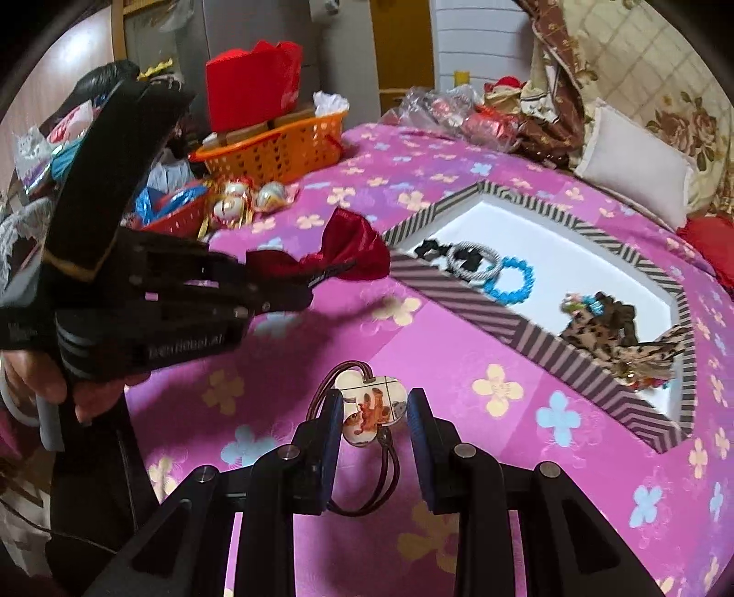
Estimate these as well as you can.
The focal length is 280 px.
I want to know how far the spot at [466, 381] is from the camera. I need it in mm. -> Close to 191 millimetres.
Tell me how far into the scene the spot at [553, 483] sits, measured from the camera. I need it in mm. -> It's roughly 56 millimetres from the lens.
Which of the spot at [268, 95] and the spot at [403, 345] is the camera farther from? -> The spot at [268, 95] is further.
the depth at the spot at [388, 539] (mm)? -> Close to 127 millimetres.
